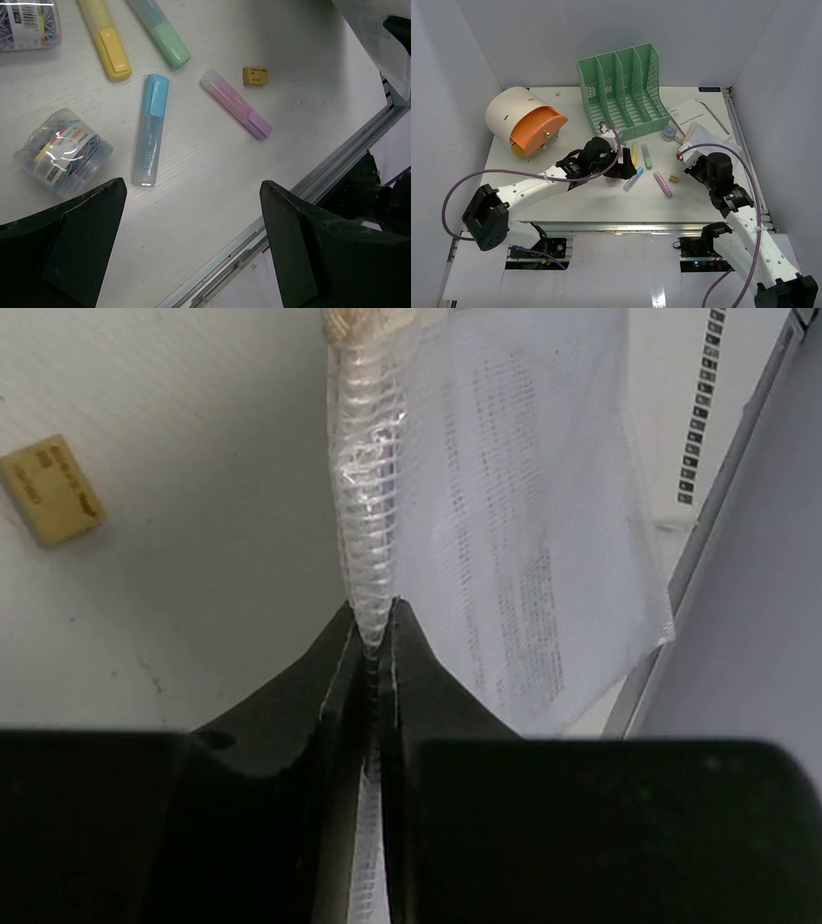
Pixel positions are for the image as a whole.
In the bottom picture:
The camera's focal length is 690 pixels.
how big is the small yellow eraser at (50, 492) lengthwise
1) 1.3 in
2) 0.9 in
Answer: 1
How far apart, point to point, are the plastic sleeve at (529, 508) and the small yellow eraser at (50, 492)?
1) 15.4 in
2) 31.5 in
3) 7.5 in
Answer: 3
